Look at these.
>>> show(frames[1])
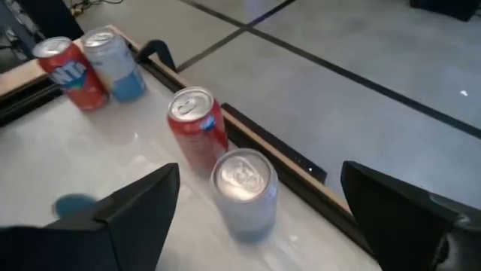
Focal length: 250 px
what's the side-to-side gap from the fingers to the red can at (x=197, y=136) About 6.1 centimetres to the left, I think.
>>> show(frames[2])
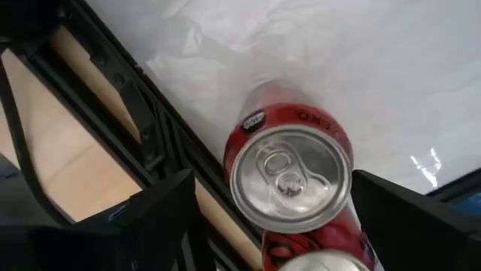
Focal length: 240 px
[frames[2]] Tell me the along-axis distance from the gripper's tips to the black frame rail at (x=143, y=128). About 9.1 centimetres.
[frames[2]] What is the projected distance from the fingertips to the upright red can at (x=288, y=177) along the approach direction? Close to 1.0 centimetres.
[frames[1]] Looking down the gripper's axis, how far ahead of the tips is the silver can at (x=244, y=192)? 10.3 centimetres more.
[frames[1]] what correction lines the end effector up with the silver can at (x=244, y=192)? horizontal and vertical Move the gripper 0.6 centimetres to the left and 7.5 centimetres down.
